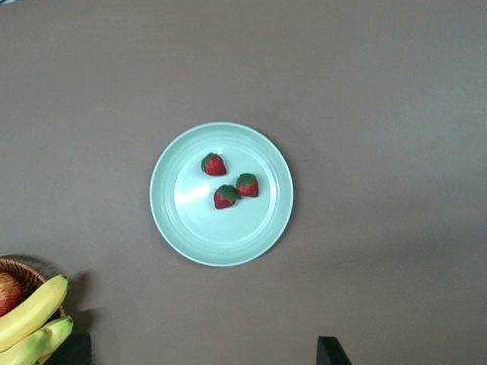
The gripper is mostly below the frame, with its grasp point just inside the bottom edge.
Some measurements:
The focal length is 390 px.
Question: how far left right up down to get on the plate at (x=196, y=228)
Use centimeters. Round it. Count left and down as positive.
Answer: [4, -1]

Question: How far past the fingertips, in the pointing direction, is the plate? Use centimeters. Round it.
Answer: 39

